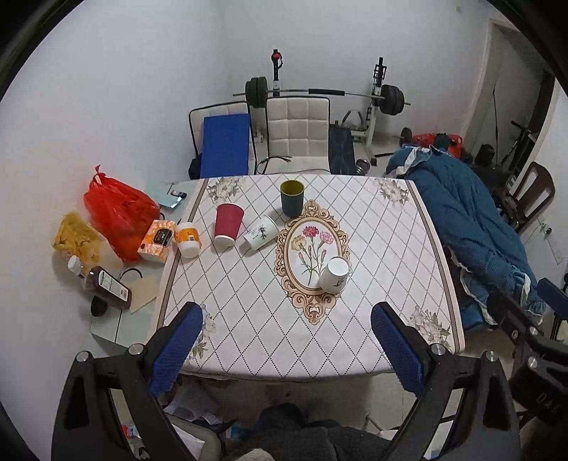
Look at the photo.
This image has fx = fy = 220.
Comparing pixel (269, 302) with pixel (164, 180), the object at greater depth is pixel (164, 180).
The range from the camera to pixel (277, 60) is 145 centimetres.
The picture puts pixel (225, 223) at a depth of 62 centimetres.
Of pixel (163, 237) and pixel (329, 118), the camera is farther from pixel (329, 118).
